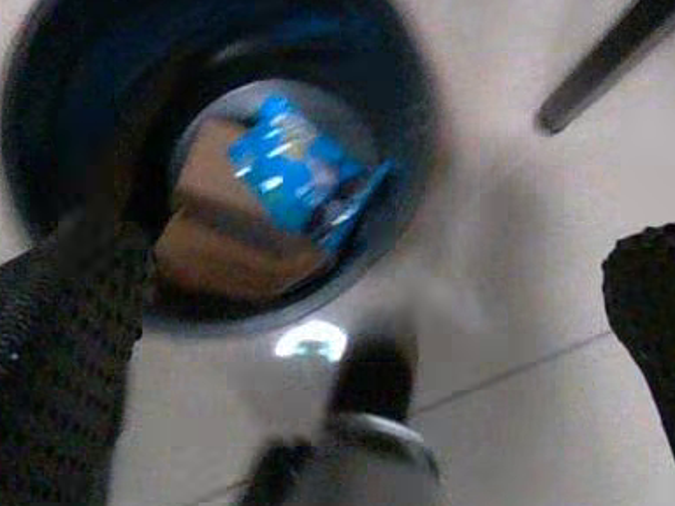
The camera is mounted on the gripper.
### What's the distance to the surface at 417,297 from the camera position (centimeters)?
60.5

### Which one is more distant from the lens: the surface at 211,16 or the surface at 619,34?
surface at 211,16

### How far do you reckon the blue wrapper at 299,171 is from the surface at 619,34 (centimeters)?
27.0

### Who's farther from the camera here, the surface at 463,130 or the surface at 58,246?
surface at 463,130

